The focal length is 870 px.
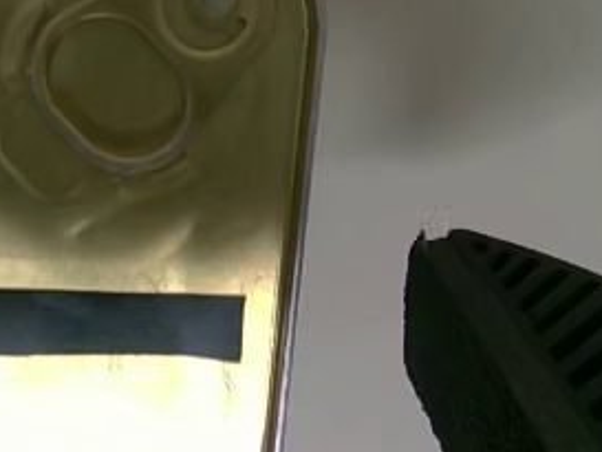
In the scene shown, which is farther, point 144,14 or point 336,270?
point 336,270

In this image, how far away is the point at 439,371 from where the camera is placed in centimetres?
10.9

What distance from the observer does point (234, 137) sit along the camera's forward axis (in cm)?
11.5

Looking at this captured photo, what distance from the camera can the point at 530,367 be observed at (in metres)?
0.09

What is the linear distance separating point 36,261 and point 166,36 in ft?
0.12

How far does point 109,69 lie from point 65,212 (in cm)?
2.0

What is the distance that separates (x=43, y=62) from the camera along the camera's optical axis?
108mm

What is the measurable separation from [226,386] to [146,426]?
1.3 centimetres

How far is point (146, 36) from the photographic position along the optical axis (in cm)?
10.9

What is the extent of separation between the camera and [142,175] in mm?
114

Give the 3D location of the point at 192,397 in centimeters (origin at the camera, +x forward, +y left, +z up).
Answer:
(12.5, 1.6, -2.5)

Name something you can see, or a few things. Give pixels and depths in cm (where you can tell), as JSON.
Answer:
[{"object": "dark strip", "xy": [87, 325], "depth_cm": 11.9}, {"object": "ring-pull", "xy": [117, 93]}]

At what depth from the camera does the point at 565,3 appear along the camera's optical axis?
0.16m

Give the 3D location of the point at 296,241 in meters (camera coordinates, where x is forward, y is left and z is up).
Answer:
(0.123, 0.001, -0.002)

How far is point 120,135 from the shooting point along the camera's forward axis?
4.42 inches

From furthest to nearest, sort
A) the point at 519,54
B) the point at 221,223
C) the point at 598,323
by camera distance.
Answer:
the point at 519,54, the point at 221,223, the point at 598,323
